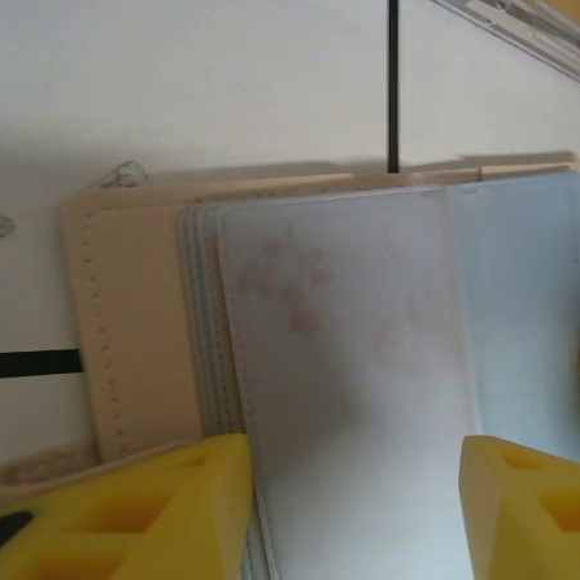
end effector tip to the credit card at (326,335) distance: 1 inch.
